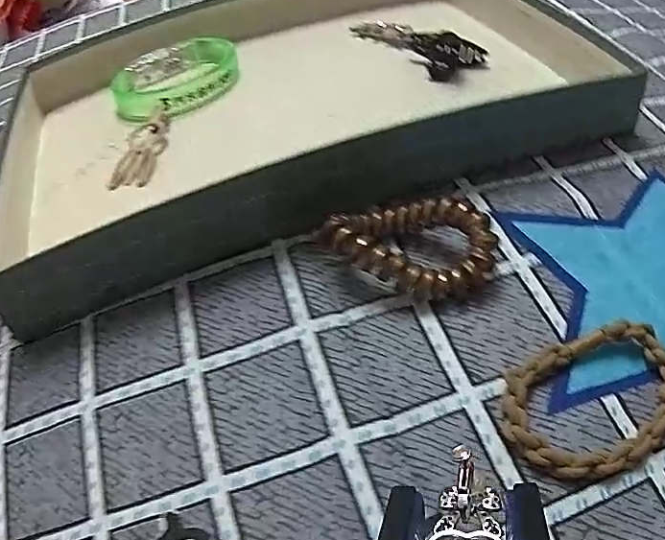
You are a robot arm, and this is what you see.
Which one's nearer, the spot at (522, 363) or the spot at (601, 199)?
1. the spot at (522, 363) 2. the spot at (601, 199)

1. the spot at (522, 363)

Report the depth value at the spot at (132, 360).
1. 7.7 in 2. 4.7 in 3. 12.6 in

1. 7.7 in

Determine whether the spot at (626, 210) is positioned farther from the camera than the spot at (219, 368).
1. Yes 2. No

1. Yes

